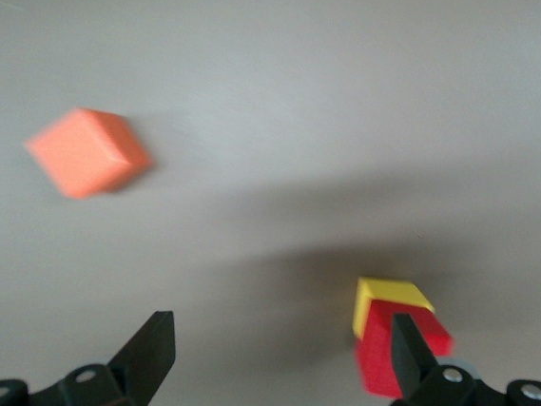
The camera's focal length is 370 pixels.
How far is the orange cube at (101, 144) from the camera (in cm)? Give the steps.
True size: about 7.4 cm
Endpoints: (52, 180), (130, 125)
Size in pixels = sqrt((130 - 52)^2 + (180 - 125)^2) = 95 px
Distance = focal length * true size / size in pixels = 370 * 7.4 / 95 = 28.8 cm
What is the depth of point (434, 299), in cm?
34.2
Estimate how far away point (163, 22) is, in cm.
30.3
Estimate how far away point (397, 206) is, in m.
0.329
